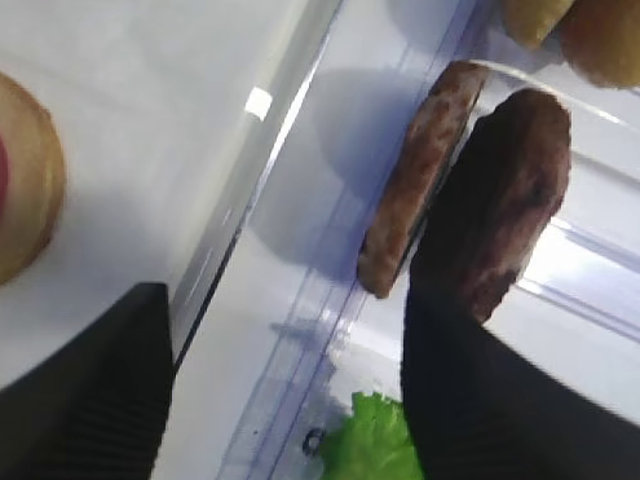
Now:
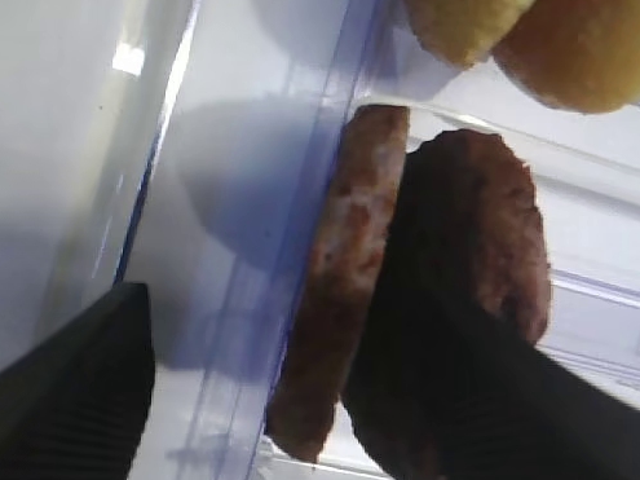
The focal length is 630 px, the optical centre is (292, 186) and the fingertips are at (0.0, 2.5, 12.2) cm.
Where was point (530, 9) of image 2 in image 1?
out of view
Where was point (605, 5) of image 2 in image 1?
[637, 4]
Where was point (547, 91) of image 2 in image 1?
[595, 69]
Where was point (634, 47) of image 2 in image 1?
out of view
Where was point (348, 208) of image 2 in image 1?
[437, 102]
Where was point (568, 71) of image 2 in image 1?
[608, 53]
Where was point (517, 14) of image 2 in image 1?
[571, 0]
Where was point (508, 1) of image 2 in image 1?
out of view
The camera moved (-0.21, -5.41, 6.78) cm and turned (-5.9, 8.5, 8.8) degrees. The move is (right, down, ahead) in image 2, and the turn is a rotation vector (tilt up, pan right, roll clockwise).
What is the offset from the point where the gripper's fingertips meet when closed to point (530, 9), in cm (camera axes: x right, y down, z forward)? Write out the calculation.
Match in image 1: out of view, so can't triangulate
Estimated depth ≈ 16.4 cm
Right of the camera = (x − centre x) × depth / focal length = (530 − 292) × 16.4 / 630 = 6.2 cm
Down from the camera = (y − centre y) × depth / focal length = (9 − 186) × 16.4 / 630 = -4.6 cm
From the fingertips = (right, down, depth) − fingertips = (6.2, -4.6, 16.4) − (0.0, 2.5, 12.2) = (6.2, -7.1, 4.2) cm
Between the fingers? no
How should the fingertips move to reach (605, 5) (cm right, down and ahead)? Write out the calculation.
Match in image 1: (637, 4)
Lens distortion: small
Without the rotation = (637, 4) rotated by (5.9, -8.5, -8.8) degrees = (500, -97)
Parallax in x = 500 − 605 = -105 px
Pixels from centre = 500 − 292 = 208 px
Depth = (focal length × move right − pixels from centre × move ahead) / parallax = (630 × (-0.21) − 208 × 6.78) / (-105) = (-132.3 − 1410.24) / (-105) = -1542.54 / (-105) = 14.7 cm
Right of the camera = (x − centre x) × depth / focal length = (605 − 292) × 14.7 / 630 = 7.3 cm
Down from the camera = (y − centre y) × depth / focal length = (5 − 186) × 14.7 / 630 = -4.2 cm
From the fingertips = (right, down, depth) − fingertips = (7.3, -4.2, 14.7) − (0.0, 2.5, 12.2) = (7.3, -6.7, 2.5) cm
Between the fingers? no
